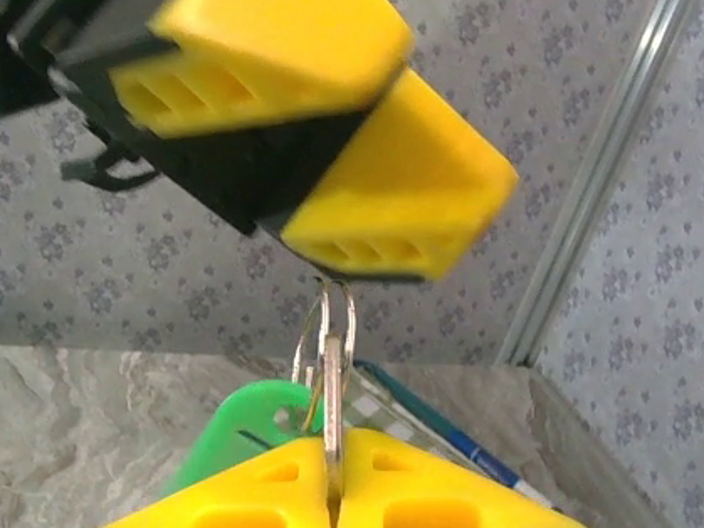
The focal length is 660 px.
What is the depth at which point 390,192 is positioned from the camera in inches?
6.02

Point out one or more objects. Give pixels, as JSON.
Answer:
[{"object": "keyring", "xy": [331, 345]}, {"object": "green tag", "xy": [236, 436]}]

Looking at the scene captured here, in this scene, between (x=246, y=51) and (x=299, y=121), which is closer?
(x=246, y=51)

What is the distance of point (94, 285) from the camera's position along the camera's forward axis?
0.740 meters

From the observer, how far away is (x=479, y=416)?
80.6cm

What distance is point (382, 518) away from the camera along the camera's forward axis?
0.233ft

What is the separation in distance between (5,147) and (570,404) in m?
0.746

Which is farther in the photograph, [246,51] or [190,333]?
[190,333]

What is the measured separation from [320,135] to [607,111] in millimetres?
745

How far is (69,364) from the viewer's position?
2.246ft

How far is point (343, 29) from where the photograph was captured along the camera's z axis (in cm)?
10.2

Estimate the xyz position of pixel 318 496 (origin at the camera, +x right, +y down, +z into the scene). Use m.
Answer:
(-0.004, 0.026, 0.075)

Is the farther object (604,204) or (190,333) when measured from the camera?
(604,204)

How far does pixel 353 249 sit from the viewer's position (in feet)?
0.529

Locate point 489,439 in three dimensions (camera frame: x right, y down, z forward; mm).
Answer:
(157, 200, 773)

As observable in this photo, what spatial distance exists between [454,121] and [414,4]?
0.591 meters

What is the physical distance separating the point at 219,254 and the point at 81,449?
0.874 ft

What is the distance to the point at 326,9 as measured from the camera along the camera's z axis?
4.03 inches
